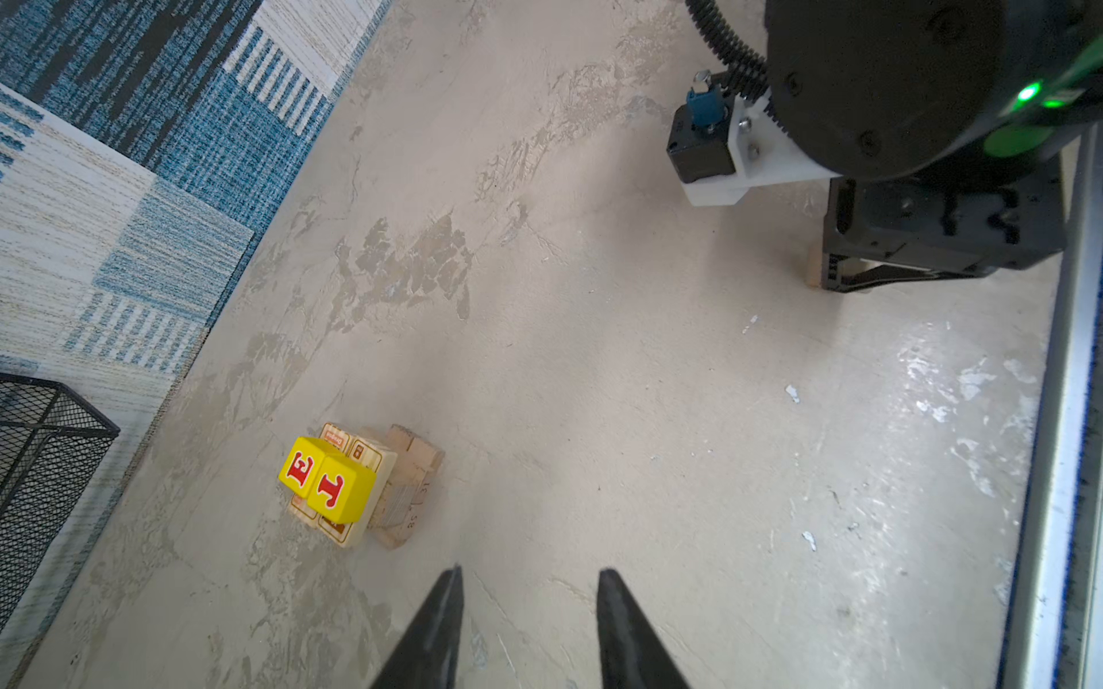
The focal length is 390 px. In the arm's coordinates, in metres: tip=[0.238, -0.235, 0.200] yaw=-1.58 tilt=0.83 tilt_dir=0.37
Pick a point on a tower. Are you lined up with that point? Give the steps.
Tower: at (363, 486)
Spot straight below the gripper: (629, 491)
Gap right in the picture: about -0.153 m
Gap up in the picture: about 0.005 m
Picture right, in the arm's axes = (cos(yaw), sin(yaw)) = (cos(-1.58), sin(-1.58)) = (-0.009, -1.000)
Picture up, in the arm's axes = (-sin(yaw), cos(yaw)) = (1.000, -0.009)
Move = gap right * picture right + gap up * picture up = -0.153 * (-0.009, -1.000) + 0.005 * (1.000, -0.009) = (0.006, 0.153) m
New position = tip + move = (0.238, -0.235) + (0.006, 0.153) = (0.244, -0.082) m
Length of the move = sqrt(0.006^2 + 0.153^2) = 0.153 m
Lined up (within 0.02 m)? 0.153 >= 0.02, so no
